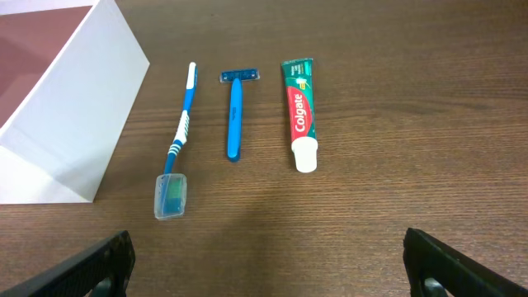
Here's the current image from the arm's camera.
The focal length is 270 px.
Give the along-axis distance from the fingertip plane to the toothpaste tube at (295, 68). Reply in plain English.
Answer:
Along where the gripper points, the separation between its tips and the toothpaste tube is 22.0 centimeters.
Give the along-axis distance from the fingertip plane to the blue razor at (235, 77). Reply in plain English.
Answer:
Along where the gripper points, the separation between its tips and the blue razor at (235, 77) is 23.3 centimeters.
how much to move the arm left or right and up or down so it lines up with the toothpaste tube
Reply in plain English.
Answer:
The end effector points straight at the toothpaste tube after shifting 3.5 centimeters to the right and 2.9 centimeters up.
Would you say the blue razor at (235, 77) is left or right of the gripper? Reply in plain English.
Answer:
Horizontally, the blue razor at (235, 77) is offset from the gripper to the left.
Up or down, and how much, to bring the fingers in line with the blue razor at (235, 77) in the wrist camera picture? Reply in plain English.
Answer:
Relative to where the jaws point in the wrist view, the blue razor at (235, 77) is 1.8 centimeters up.
